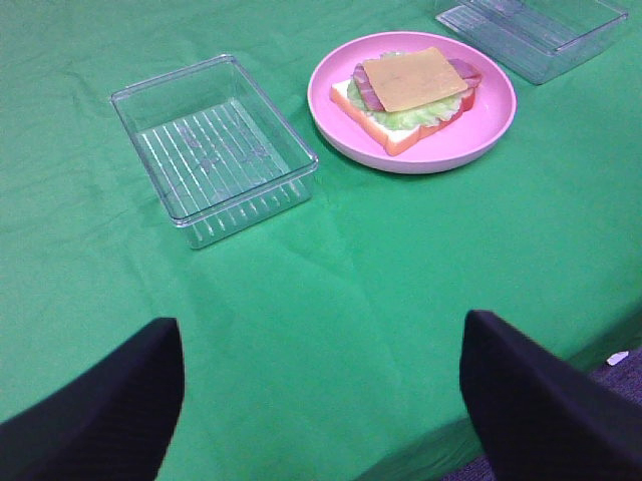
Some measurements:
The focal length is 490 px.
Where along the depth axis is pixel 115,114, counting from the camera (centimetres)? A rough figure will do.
54 centimetres
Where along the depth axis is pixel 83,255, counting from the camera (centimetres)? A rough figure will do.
43 centimetres
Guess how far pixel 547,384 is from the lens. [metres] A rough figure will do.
0.08 metres
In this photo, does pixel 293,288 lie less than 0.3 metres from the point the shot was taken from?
nope
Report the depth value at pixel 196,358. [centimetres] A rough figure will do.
37 centimetres
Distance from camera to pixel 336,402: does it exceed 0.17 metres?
yep
